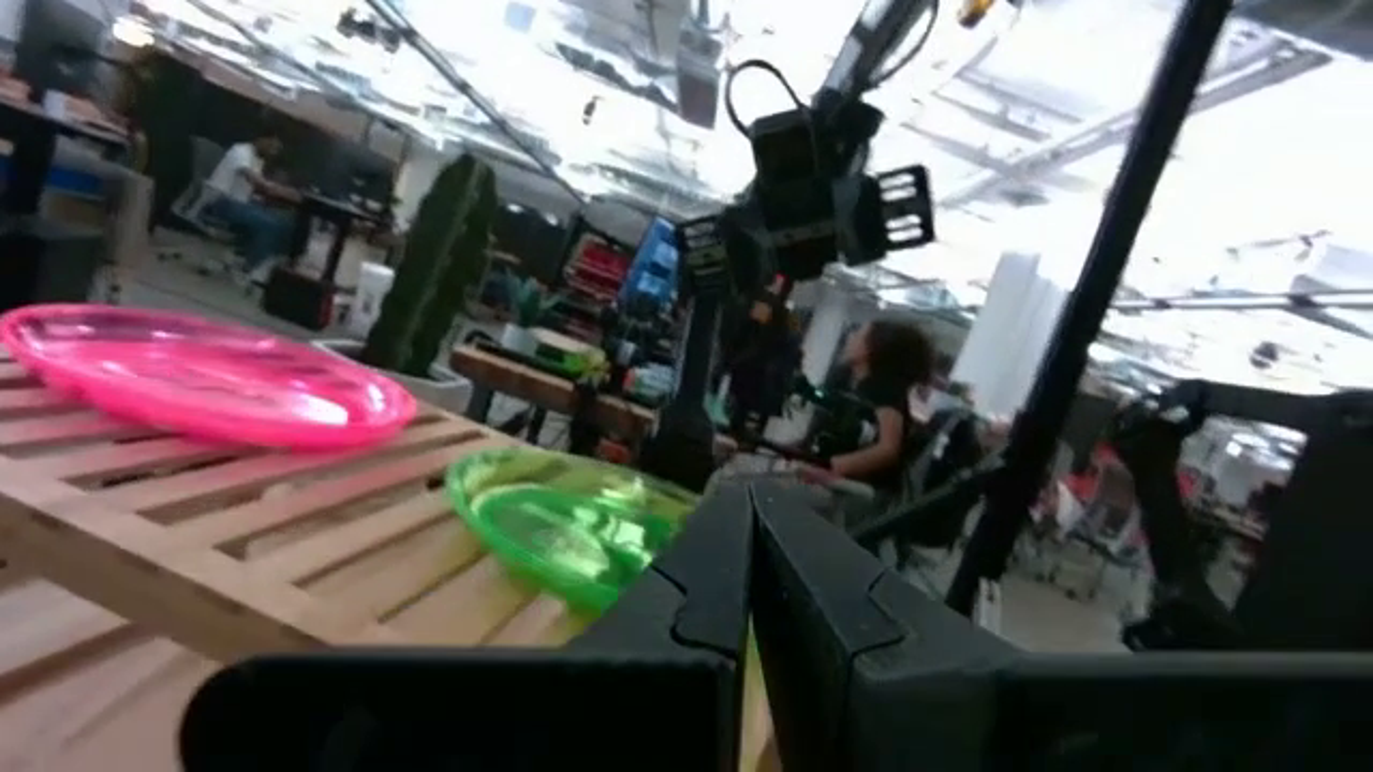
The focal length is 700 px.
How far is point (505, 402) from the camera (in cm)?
190.7
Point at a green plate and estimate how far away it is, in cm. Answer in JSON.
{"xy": [573, 517], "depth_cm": 31.4}
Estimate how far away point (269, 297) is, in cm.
517.4
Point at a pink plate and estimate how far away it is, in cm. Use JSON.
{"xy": [101, 342], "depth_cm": 30.6}
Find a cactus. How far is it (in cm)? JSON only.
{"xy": [440, 271], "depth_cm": 63.7}
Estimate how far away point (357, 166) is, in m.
5.231
